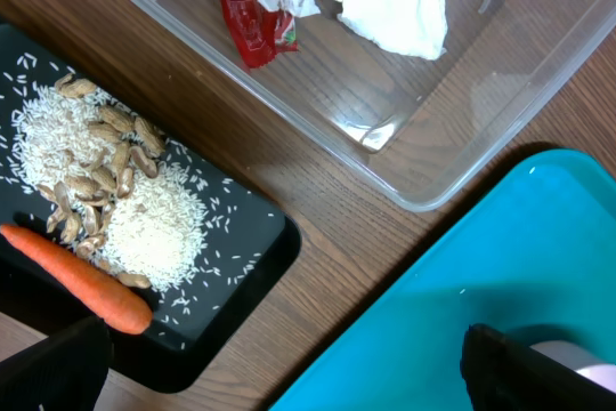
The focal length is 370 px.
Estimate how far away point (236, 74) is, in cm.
17.7
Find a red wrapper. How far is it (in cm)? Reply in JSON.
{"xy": [261, 29], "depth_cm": 22.3}
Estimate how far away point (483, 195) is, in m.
0.295
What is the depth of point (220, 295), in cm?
32.1
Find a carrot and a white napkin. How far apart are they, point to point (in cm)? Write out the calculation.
Carrot: at (107, 297), depth ≈ 29.3 cm
White napkin: at (404, 24), depth ≈ 24.9 cm
Difference across the image ≈ 29.5 cm
Depth difference = 29.3 - 24.9 = 4.4 cm
Total distance = √(difference across the image² + depth difference²) = √(29.5² + 4.4²) = 29.8 cm
